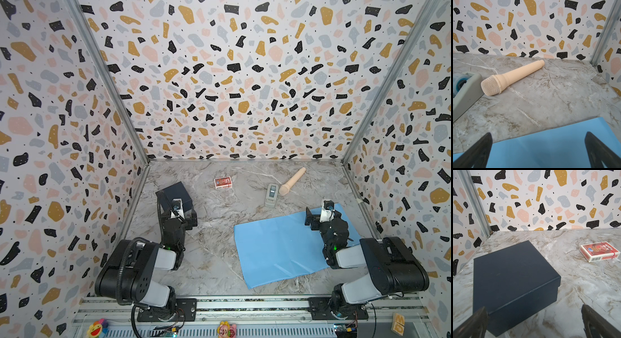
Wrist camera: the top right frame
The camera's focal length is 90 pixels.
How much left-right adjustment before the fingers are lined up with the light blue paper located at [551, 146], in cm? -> 2.5 cm to the right
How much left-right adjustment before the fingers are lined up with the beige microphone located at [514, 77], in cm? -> 7.0 cm to the left
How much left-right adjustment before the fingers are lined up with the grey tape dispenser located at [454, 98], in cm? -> 17.6 cm to the left
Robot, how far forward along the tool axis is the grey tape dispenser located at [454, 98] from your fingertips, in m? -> 0.103 m
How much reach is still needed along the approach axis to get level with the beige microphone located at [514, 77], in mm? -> 194 mm
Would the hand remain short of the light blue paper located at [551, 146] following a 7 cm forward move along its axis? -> No
